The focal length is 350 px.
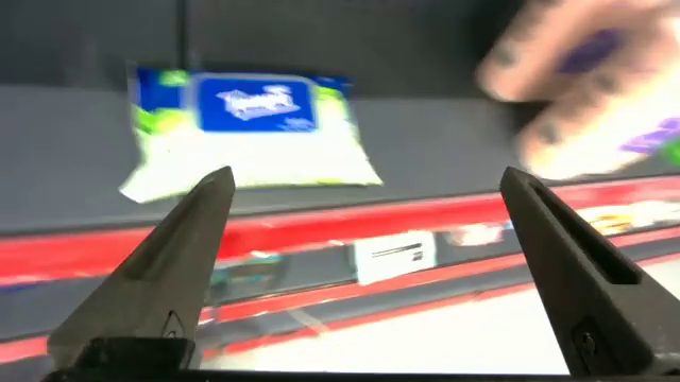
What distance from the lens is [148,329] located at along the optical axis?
0.067 metres

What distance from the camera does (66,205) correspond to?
26.0cm

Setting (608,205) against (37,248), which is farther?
(608,205)

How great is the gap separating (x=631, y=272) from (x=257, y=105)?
10.39 inches

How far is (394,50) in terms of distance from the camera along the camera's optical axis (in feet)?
1.500

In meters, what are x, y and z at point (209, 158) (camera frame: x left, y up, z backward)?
(0.099, 0.024, -0.266)

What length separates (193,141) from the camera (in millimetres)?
261

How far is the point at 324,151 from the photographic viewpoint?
0.294 meters

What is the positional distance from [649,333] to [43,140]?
1.219ft

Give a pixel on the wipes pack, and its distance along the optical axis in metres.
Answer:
(250, 133), 0.273 metres

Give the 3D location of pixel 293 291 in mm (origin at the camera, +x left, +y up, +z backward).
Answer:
(87, -200, -680)

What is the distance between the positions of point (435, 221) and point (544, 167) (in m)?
0.159

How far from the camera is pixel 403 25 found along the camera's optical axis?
483 millimetres

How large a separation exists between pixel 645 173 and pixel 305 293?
1.911 feet

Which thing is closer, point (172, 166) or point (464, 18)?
point (172, 166)

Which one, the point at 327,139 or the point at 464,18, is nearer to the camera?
the point at 327,139

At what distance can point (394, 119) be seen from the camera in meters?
0.404

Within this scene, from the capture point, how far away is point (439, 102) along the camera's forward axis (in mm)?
439
